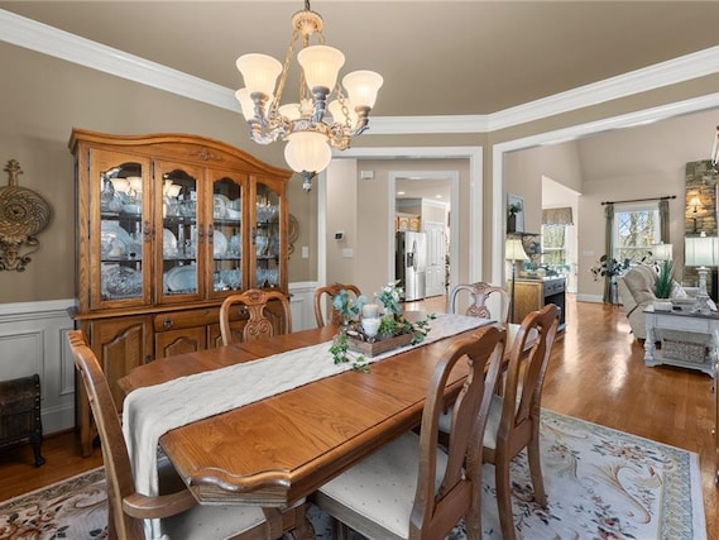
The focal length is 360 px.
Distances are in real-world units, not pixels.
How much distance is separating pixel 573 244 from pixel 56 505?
11.1 metres

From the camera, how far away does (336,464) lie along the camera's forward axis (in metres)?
0.92

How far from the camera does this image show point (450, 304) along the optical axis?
2924mm

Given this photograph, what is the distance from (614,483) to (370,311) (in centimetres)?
164

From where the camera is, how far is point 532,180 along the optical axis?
6.25 metres

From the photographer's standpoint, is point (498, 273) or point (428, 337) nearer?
point (428, 337)

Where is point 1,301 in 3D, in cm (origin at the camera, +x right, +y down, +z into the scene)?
(-218, 19, 208)

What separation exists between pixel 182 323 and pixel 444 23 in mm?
2538

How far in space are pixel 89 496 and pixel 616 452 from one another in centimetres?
300

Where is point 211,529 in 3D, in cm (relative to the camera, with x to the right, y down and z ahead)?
(-42, 74, 100)

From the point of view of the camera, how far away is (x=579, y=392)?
10.6 feet

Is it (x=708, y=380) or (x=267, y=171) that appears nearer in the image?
(x=267, y=171)

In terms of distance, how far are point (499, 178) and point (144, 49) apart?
10.6 ft

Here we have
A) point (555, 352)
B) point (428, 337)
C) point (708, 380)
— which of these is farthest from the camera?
point (555, 352)

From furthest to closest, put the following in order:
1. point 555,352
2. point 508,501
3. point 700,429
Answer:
point 555,352, point 700,429, point 508,501

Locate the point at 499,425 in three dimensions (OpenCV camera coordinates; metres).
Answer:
(0.57, 0.64, 1.51)

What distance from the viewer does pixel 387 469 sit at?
4.13ft

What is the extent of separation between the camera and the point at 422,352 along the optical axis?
1728mm

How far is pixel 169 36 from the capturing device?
225cm

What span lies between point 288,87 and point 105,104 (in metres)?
1.36

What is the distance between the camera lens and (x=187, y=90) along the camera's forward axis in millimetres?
2845

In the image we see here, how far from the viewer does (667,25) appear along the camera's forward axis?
2.29 meters
